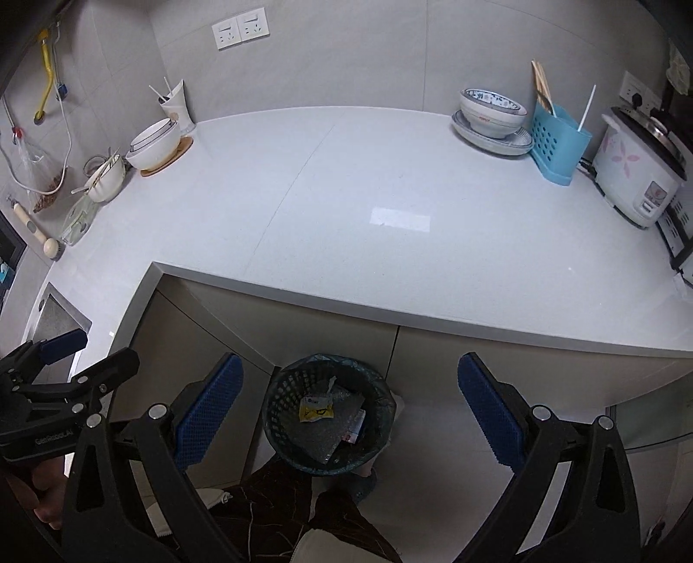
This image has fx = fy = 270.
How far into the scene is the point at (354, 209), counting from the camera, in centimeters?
Approximately 36.9 centimeters.
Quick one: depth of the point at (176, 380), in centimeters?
45.3 centimeters or so.
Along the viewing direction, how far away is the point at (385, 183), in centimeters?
40.0 centimeters from the camera.
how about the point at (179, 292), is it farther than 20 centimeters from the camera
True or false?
True
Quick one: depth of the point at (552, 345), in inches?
10.0 inches or so.
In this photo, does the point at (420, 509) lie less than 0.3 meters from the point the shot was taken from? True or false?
False
